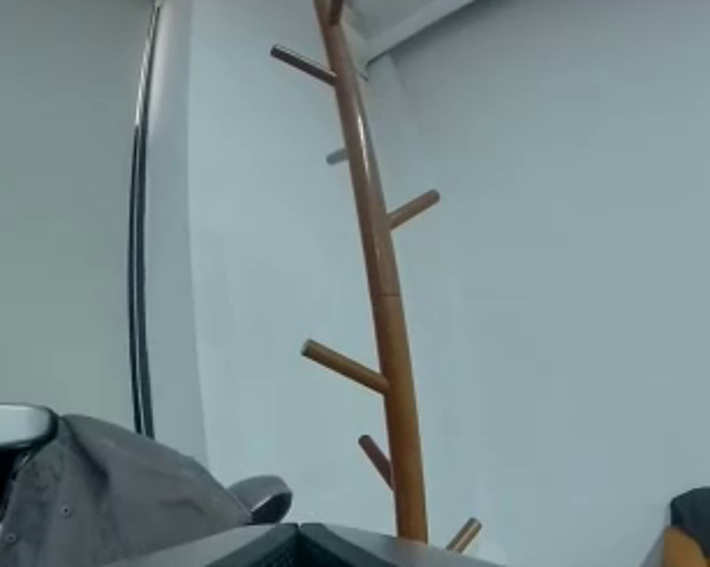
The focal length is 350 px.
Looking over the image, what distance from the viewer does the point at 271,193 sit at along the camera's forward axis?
2.732 ft

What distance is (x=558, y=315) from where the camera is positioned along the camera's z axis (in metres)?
1.08

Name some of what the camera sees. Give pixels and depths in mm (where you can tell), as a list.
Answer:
- cap (116, 496)
- rack (378, 283): 347 mm

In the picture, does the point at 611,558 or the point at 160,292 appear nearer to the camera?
the point at 160,292

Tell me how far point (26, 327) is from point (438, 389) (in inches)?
49.86

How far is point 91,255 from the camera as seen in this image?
0.65 meters

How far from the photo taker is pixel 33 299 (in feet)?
1.75

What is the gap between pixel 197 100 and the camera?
0.72 meters

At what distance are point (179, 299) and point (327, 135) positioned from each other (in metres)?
0.77

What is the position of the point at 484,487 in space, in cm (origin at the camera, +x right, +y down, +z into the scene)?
(48.6, 71.3, 110.0)

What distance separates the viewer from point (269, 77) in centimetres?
96.4

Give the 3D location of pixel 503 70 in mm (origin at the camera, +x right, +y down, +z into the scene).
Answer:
(594, -857, 1295)

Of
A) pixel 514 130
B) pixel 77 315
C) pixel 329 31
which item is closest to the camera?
pixel 329 31

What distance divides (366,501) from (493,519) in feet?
1.98

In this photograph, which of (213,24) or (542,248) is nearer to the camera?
(213,24)

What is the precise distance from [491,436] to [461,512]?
324 millimetres

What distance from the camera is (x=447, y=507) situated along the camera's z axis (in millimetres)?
1106

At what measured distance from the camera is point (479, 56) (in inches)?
53.50
